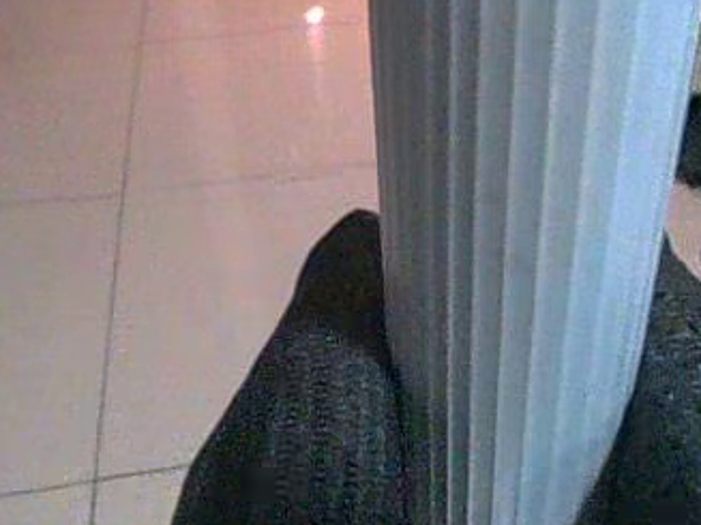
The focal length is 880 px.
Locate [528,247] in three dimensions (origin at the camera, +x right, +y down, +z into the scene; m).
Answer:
(0.012, -0.001, 0.059)

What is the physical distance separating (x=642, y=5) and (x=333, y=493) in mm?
39

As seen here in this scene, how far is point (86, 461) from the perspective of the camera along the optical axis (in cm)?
101.0

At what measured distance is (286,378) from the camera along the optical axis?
2.75 inches

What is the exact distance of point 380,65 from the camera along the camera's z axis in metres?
0.062

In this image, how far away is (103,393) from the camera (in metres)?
1.077

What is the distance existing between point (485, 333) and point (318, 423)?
1.4 cm

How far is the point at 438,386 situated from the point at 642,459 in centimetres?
1.6

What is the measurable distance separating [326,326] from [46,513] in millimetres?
983

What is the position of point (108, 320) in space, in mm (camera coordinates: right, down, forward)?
(-313, 74, 1167)

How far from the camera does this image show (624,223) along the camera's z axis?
0.198 feet

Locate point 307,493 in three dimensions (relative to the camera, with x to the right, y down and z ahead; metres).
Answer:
(-0.003, 0.016, 0.061)

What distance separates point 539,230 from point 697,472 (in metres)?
0.021

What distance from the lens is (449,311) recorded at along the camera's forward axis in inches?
2.56

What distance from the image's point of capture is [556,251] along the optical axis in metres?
0.060

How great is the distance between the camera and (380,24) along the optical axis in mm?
61

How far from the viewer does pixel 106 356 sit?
1.119 meters
